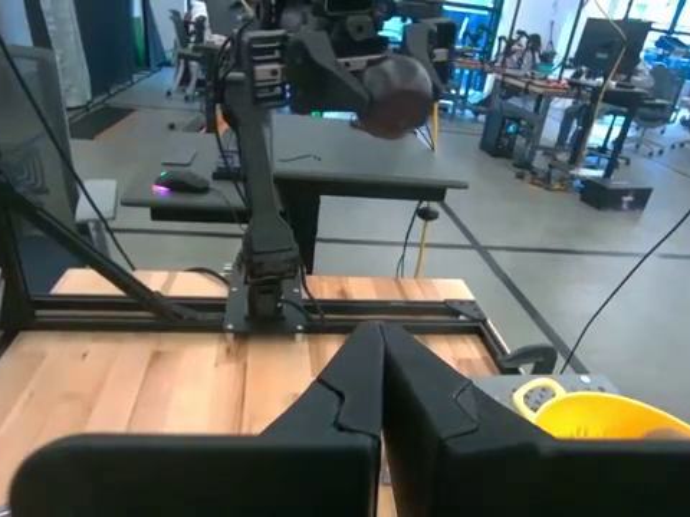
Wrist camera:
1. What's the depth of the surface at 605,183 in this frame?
4.18 meters.
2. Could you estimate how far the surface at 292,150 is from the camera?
1.16 meters.
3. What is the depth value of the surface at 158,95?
5.77 meters.
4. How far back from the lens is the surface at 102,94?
5.49 meters.
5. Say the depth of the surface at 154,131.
4.62 meters.
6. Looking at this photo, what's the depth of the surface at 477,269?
2.93 meters.
